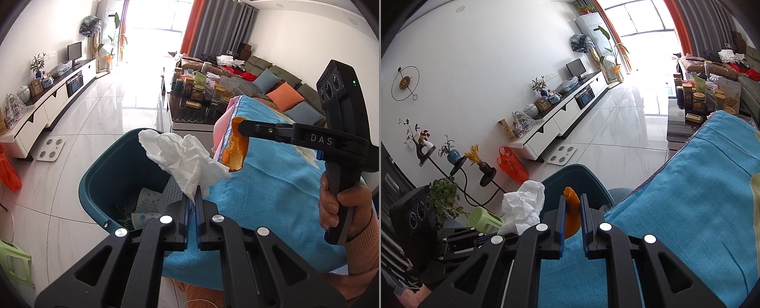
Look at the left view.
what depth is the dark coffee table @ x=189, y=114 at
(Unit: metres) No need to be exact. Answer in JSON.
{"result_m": 0.87}
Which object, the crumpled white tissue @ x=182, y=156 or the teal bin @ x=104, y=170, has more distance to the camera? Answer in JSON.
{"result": "teal bin"}
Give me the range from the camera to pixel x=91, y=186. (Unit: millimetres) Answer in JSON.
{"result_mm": 179}
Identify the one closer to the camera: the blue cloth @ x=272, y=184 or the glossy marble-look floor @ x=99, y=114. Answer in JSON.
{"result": "blue cloth"}
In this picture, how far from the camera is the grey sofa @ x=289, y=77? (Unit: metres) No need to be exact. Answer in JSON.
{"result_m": 1.61}
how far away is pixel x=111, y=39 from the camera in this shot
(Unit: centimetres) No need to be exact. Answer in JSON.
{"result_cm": 186}
